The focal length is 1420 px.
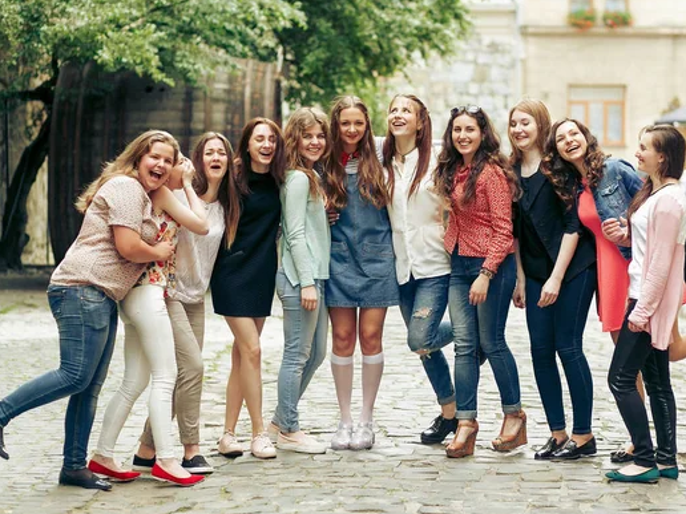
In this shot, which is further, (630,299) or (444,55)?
(444,55)

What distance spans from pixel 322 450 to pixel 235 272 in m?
0.97

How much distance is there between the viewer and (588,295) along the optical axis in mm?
6807

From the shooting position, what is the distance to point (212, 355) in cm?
1091

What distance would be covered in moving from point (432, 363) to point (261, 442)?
39.4 inches

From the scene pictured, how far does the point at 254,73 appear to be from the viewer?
51.4 feet

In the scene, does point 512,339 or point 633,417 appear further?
point 512,339

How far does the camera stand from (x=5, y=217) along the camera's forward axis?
18.2m

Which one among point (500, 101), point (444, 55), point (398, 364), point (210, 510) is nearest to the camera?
point (210, 510)

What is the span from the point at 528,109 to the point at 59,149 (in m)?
9.66

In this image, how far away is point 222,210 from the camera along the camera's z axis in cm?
680

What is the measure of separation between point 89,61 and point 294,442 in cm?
939

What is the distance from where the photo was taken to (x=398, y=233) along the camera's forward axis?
23.1 ft

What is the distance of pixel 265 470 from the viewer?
6.54 m

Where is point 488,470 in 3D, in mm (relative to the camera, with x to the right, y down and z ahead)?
(669, 983, 6537)

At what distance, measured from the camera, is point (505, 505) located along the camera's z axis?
579cm

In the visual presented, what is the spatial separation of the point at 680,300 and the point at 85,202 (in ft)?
8.66

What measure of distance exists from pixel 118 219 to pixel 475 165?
187cm

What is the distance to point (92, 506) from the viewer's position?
585 cm

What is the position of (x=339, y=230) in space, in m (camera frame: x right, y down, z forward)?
(-0.02, -0.13, 7.05)

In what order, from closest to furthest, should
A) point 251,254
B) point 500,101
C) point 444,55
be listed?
point 251,254 < point 444,55 < point 500,101

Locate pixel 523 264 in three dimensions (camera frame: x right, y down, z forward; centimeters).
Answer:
(89, 4, 701)

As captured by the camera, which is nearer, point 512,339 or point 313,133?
point 313,133
